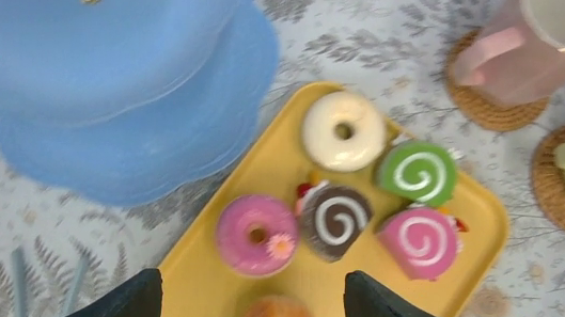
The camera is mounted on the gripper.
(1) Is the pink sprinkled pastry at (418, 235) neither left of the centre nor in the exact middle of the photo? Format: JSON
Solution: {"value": "yes"}
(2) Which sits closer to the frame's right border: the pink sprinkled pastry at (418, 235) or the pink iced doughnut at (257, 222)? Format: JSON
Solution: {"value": "the pink sprinkled pastry"}
